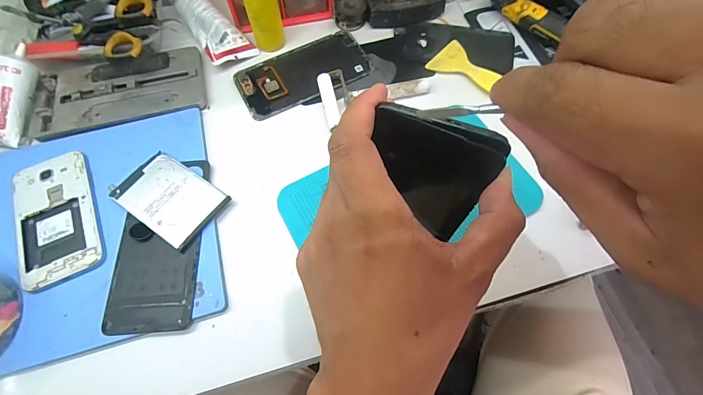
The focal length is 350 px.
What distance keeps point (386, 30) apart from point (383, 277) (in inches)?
14.54

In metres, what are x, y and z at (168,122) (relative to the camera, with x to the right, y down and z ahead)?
(-0.192, -0.079, 0.368)

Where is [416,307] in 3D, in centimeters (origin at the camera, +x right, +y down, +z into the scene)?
(2.9, 4.9, 15.6)

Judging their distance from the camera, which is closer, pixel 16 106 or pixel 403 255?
pixel 403 255

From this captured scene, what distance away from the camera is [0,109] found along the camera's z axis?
0.360 m

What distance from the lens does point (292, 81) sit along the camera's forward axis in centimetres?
39.5

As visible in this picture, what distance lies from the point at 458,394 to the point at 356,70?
48.3cm

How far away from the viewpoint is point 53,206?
32.3cm

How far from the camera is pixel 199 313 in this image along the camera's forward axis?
292 mm

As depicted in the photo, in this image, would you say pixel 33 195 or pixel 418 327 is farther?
pixel 33 195

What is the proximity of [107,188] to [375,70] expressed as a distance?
0.305 metres

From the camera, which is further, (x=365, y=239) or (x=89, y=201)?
(x=89, y=201)

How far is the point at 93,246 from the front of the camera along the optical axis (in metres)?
0.307

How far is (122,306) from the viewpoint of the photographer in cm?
29.1

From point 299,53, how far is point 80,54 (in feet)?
0.789

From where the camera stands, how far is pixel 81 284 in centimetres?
29.7

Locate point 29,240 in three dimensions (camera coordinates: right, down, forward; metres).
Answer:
(-0.287, 0.039, 0.312)

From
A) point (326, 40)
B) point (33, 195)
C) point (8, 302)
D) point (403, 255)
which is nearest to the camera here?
point (403, 255)

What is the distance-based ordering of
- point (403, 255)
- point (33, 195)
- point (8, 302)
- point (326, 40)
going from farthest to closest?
point (326, 40), point (33, 195), point (8, 302), point (403, 255)

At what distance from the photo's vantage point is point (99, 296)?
0.963 feet

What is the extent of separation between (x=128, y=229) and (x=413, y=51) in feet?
1.176

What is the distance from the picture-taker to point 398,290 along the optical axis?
6.06 inches
